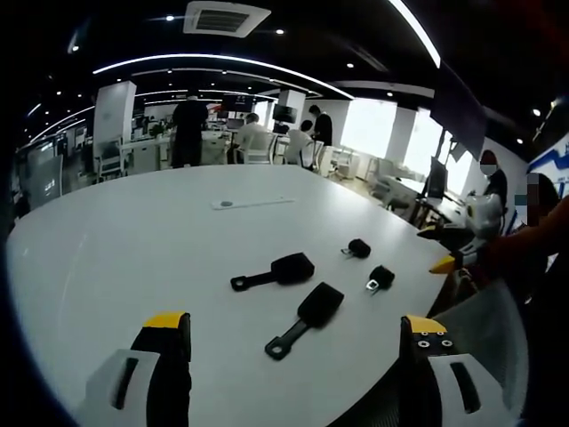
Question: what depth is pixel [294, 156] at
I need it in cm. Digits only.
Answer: 289.9

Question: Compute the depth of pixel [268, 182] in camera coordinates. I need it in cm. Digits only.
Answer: 84.5

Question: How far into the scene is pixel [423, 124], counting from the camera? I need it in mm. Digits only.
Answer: 3109

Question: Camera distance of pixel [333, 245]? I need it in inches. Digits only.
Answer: 19.0

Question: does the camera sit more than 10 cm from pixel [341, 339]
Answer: yes

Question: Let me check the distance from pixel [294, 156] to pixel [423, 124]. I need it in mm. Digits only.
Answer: 3238

